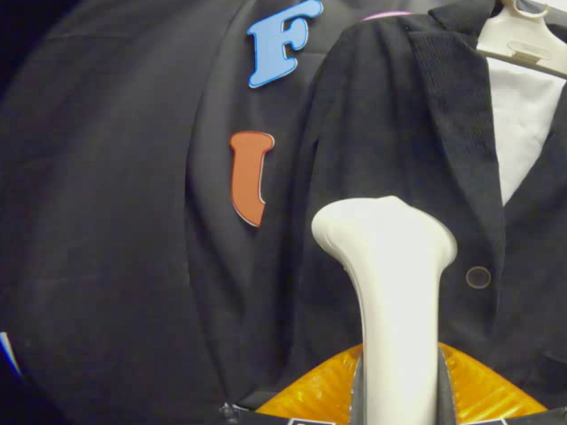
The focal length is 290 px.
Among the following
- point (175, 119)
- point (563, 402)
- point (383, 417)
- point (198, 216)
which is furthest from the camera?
point (198, 216)

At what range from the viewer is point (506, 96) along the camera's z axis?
0.565ft

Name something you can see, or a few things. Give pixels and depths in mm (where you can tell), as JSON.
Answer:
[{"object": "white plastic hanger", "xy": [528, 45]}, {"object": "dark corduroy jacket", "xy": [398, 127], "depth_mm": 208}, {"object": "white shirt", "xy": [524, 121], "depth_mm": 166}]

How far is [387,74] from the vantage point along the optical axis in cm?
21.6

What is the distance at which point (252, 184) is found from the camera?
836 millimetres

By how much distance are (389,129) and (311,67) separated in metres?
0.639

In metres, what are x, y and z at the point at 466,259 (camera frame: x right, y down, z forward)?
(0.133, 0.040, 0.179)

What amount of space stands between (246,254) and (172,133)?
47.4cm

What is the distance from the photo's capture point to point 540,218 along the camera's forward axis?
0.154 metres

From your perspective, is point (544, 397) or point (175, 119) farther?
point (175, 119)

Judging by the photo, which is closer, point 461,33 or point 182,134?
point 461,33

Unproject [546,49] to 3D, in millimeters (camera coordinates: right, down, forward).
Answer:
(232, -209, 155)

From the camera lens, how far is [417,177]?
0.646ft

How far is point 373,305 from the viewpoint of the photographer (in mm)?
118

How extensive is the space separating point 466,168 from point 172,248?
0.871 m

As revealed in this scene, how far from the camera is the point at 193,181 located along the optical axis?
2.863ft

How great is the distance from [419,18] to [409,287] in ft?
0.939

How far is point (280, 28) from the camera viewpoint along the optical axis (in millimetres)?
724
